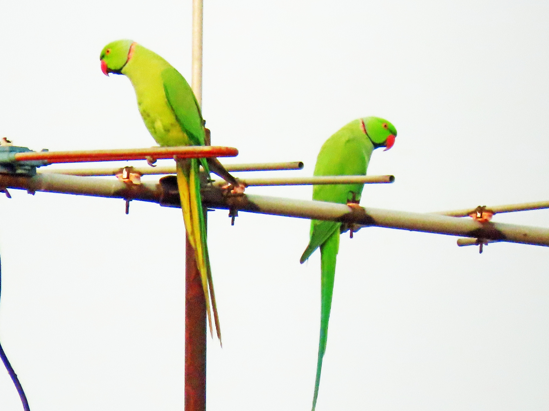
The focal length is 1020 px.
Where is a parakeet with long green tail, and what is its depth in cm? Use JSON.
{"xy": [170, 130], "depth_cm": 142.5}
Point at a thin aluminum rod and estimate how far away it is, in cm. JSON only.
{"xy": [172, 170], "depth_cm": 124.8}
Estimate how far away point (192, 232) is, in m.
1.241
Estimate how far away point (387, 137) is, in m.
1.945
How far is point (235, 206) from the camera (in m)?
1.181
